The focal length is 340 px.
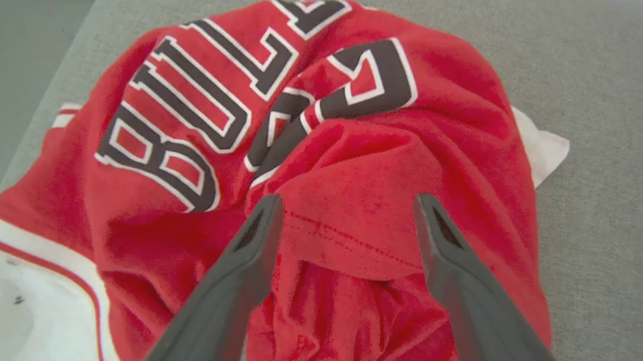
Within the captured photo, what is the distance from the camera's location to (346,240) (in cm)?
13.0

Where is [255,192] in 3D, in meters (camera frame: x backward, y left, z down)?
(-0.150, 0.028, 0.005)

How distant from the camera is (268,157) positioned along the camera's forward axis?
15.1cm

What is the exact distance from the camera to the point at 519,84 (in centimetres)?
20.2

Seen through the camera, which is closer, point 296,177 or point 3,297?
point 296,177

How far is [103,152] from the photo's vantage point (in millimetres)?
150

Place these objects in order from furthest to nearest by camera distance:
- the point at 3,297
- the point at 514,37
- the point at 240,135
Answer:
the point at 514,37
the point at 3,297
the point at 240,135

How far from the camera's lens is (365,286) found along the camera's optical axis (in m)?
0.14

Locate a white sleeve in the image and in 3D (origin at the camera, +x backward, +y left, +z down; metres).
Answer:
(29, 327), at (-0.180, 0.142, 0.072)

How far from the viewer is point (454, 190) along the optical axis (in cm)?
14.2

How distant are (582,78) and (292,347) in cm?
24.1

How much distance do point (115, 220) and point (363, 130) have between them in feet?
0.33

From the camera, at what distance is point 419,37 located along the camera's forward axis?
0.15 metres

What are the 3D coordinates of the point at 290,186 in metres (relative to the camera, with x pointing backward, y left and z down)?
(-0.134, 0.012, 0.002)

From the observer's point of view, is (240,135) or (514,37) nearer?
(240,135)

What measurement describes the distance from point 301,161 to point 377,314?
0.238 ft

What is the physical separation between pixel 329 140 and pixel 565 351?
0.16m

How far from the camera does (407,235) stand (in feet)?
0.41
